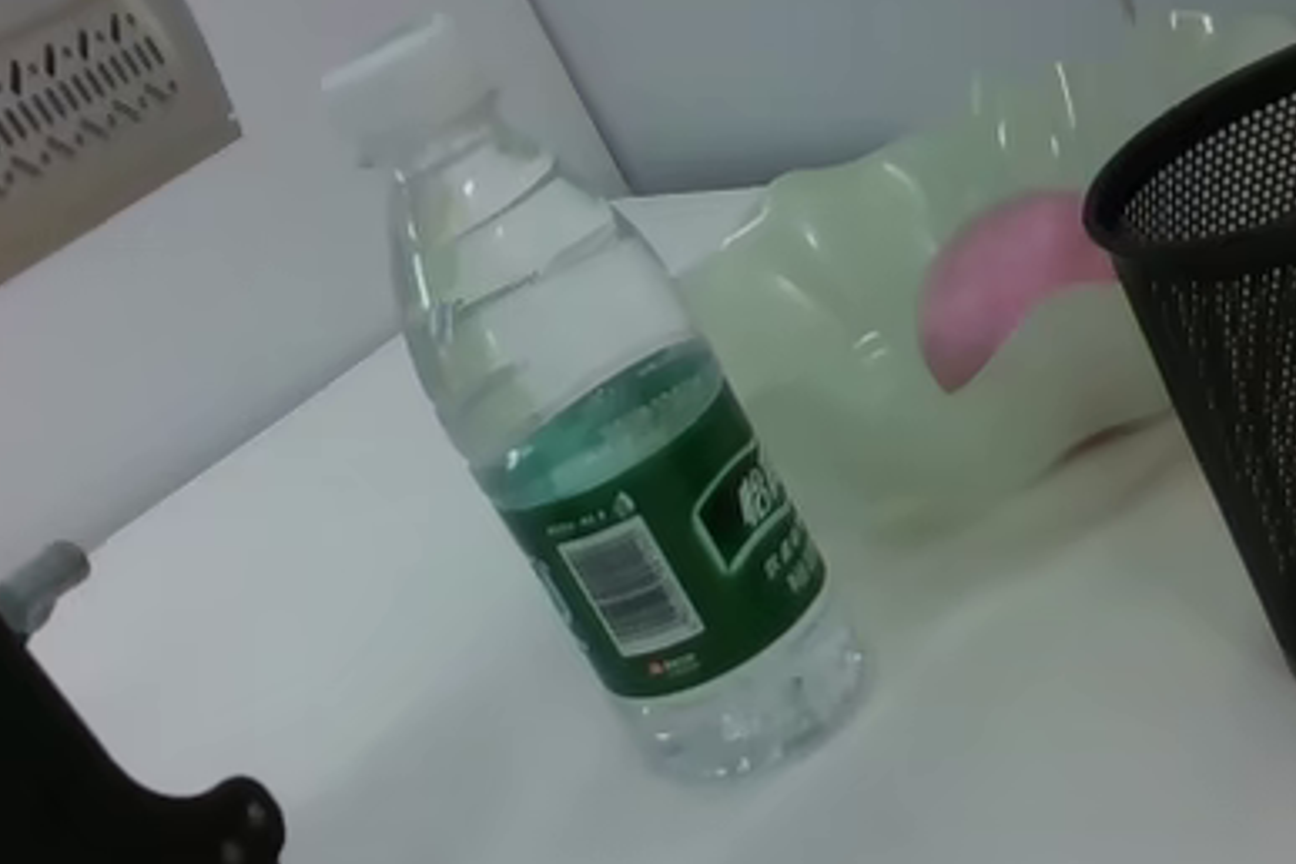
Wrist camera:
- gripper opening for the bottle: 58 mm
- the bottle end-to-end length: 178 mm
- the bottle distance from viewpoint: 427 mm
